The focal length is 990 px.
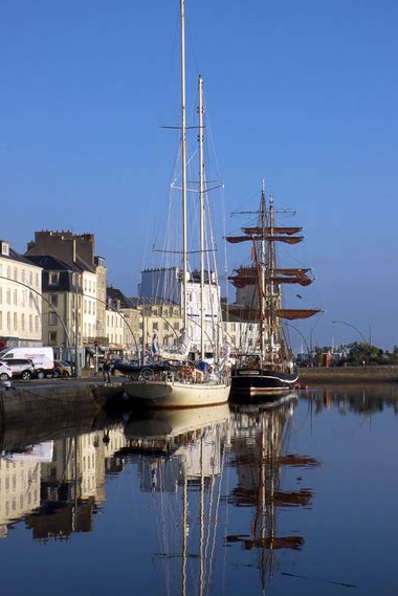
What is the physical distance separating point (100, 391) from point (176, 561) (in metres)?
41.5

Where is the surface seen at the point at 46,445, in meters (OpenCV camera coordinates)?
(-5.34, 5.17, 34.78)

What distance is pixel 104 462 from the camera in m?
29.6

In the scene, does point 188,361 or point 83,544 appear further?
point 188,361

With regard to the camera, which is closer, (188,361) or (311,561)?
(311,561)

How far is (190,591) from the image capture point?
13.5 m

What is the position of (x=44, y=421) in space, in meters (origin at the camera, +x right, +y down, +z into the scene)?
(-7.14, 5.72, 45.95)

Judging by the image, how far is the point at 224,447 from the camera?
34441 mm

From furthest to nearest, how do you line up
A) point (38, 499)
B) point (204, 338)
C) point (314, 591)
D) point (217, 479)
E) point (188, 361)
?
point (204, 338) → point (188, 361) → point (217, 479) → point (38, 499) → point (314, 591)

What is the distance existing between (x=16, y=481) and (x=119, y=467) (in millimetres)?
4636

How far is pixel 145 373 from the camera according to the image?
55.3 metres

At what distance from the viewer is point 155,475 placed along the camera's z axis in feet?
85.7

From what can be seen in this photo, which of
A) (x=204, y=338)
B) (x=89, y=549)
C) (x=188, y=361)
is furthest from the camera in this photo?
(x=204, y=338)

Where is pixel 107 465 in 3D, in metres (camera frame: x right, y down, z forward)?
(-2.65, 4.84, 28.65)

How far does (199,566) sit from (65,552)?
238 centimetres

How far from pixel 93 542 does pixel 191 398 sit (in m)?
38.4

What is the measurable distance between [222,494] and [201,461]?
24.4 feet

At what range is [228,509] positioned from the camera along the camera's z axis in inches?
787

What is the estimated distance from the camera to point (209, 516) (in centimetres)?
1917

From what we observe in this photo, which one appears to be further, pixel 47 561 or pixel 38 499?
pixel 38 499

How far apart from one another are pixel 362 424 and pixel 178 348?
12.9 metres

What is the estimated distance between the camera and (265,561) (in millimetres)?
15297

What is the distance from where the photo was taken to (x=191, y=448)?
111 ft
